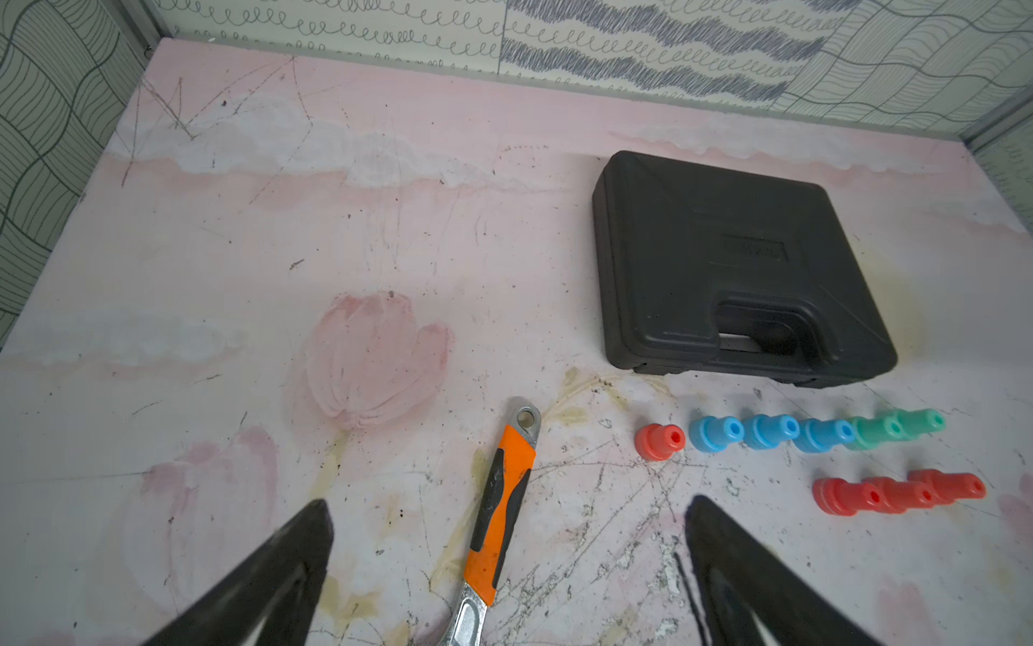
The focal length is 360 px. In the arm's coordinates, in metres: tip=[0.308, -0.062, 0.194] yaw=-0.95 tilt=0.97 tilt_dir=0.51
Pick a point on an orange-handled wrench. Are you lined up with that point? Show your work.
Orange-handled wrench: at (514, 454)
Going straight down, the gripper lands at: (468, 521)
Offset right in the picture ≈ 0.030 m
Offset up in the picture ≈ 0.040 m
Picture right, in the arm's axes = (cos(yaw), sin(yaw)) = (cos(-0.95), sin(-0.95)) = (0.582, -0.813)
Picture up, in the arm's axes = (-sin(yaw), cos(yaw)) = (0.813, 0.582)
Move = offset right × picture right + offset up × picture up = 0.030 × (0.582, -0.813) + 0.040 × (0.813, 0.582) = (0.050, -0.001) m
Goal = tip + move = (0.308, -0.062) + (0.050, -0.001) = (0.358, -0.063) m
Length of the move = √(0.050² + (-0.001)²) = 0.050 m
Lined up (within 0.02 m)? 0.050 ≥ 0.02, so no
